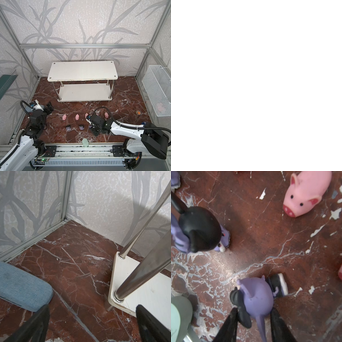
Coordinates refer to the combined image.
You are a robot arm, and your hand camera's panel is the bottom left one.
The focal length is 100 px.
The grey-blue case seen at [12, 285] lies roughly twenty centimetres from the fingertips.
